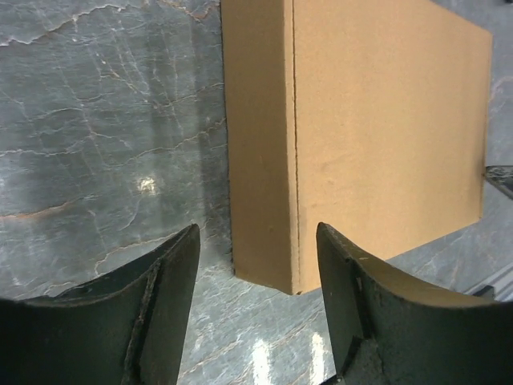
Question: How far is the box near (357,99) from me, looking through this camera (centimetres)? Number only.
Answer: 18.4

Question: With respect to the gripper, is the box near (357,99) located on the left or on the right?
Answer: right

